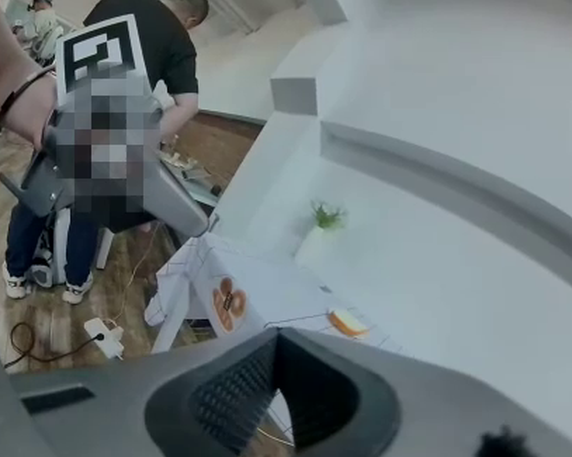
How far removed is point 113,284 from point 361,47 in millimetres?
2144

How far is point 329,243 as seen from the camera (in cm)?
106.4

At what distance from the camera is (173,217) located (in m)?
0.16

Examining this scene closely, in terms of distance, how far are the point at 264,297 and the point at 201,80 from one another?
11.666 feet

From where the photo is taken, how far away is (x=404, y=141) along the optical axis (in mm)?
794

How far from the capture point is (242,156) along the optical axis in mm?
1762

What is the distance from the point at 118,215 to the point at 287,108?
4.347ft

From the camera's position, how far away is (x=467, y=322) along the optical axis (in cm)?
62.8

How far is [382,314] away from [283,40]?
252.5 cm

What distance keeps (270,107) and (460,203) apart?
4.571 ft

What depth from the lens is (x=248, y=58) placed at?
2.06 metres

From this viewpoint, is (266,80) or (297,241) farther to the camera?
(266,80)

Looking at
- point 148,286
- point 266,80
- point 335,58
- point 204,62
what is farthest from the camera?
point 204,62

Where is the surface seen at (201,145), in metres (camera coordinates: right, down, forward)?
(-0.994, -0.977, 2.291)

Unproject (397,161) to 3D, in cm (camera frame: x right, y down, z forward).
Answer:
(55.0, -33.0, 95.2)

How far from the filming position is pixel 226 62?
2.42 metres

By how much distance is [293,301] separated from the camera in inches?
24.41

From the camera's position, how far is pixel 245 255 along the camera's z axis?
735 mm

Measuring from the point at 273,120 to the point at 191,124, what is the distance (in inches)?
80.20

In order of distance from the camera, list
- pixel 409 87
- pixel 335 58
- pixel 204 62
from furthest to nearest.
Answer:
1. pixel 204 62
2. pixel 335 58
3. pixel 409 87

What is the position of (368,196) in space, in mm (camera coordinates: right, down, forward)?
(409, -158, 1000)

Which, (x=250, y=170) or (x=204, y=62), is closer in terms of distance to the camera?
(x=250, y=170)
